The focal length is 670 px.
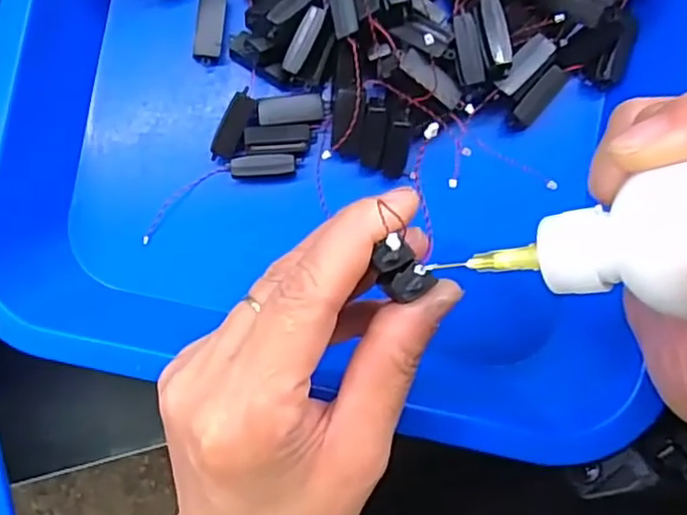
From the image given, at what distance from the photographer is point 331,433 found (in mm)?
201

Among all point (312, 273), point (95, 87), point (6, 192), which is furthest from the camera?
point (95, 87)

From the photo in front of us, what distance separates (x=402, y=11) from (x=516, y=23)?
0.057m

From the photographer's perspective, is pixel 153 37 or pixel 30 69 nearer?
pixel 30 69

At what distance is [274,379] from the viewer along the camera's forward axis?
0.585 ft

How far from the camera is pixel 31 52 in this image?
0.245m

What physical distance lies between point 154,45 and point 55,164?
0.069 metres

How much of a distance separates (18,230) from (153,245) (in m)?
0.057

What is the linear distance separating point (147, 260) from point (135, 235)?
1.2 centimetres

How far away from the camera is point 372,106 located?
0.268 metres

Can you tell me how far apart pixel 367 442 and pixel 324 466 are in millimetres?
14

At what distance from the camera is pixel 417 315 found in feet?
0.656

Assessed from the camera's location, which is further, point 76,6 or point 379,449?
point 76,6

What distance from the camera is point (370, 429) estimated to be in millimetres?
202

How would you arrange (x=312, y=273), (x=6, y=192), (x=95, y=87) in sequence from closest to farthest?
(x=312, y=273), (x=6, y=192), (x=95, y=87)

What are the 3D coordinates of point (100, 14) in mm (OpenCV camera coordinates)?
(-106, -106, 278)

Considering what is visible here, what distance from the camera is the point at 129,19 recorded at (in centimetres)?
28.3

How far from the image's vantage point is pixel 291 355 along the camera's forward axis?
7.08 inches

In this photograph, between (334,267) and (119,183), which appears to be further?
(119,183)

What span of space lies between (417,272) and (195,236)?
0.423 ft

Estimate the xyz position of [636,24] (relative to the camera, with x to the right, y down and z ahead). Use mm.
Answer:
(118, -95, 283)

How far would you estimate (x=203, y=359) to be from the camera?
194 millimetres

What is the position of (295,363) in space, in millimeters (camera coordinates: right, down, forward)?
(-13, 29, 180)
